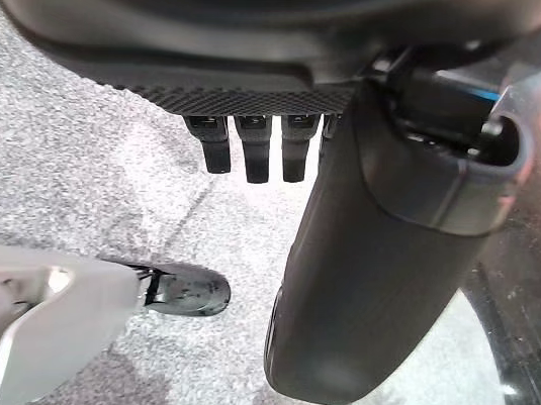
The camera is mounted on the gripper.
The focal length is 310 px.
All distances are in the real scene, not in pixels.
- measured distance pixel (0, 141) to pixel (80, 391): 0.340 m
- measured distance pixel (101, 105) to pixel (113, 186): 0.127 m
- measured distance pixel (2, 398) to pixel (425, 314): 0.185 m
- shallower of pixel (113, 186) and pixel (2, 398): Pixel (2, 398)
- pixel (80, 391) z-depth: 0.384 m
